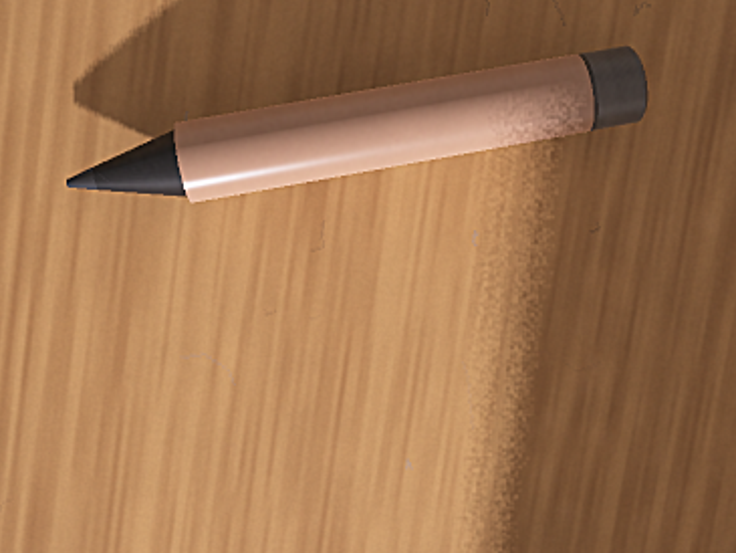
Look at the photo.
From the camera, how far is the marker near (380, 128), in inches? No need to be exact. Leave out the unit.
8
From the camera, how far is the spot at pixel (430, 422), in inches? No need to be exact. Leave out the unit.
9
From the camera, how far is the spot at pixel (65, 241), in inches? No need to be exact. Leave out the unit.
9
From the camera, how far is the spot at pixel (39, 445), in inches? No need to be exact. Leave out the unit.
9
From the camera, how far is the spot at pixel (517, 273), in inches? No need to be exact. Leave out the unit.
9
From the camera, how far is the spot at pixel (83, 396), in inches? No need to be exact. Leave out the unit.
9
